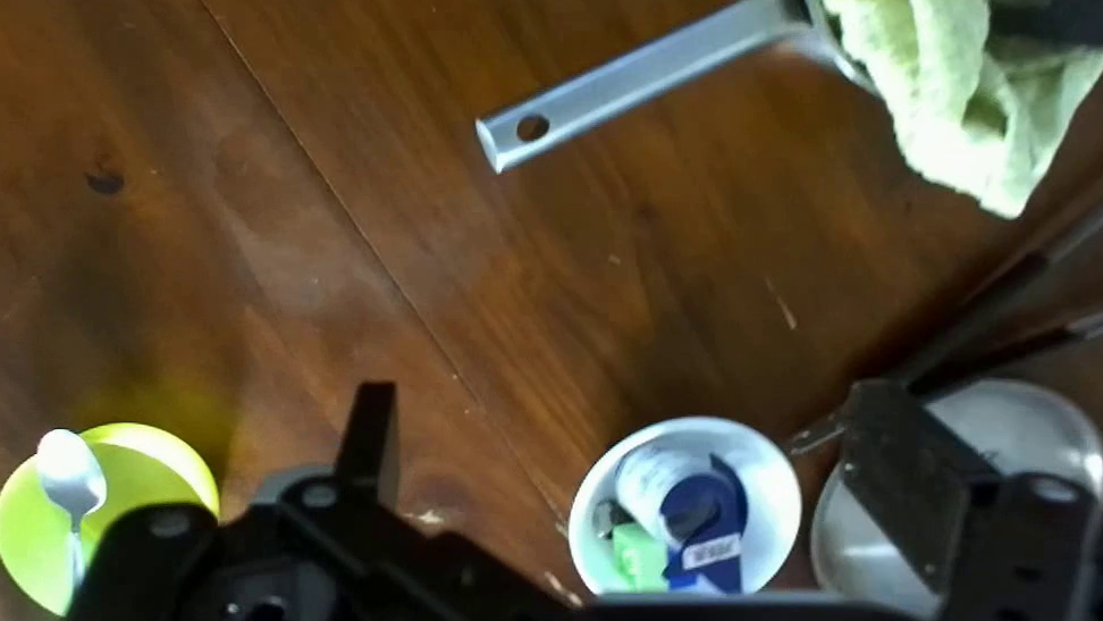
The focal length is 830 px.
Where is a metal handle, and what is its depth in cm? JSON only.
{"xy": [763, 18], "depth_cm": 35.4}
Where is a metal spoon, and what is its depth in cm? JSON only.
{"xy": [72, 478], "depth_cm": 43.5}
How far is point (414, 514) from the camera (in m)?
0.513
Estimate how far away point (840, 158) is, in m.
0.459
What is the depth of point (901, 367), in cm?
49.8
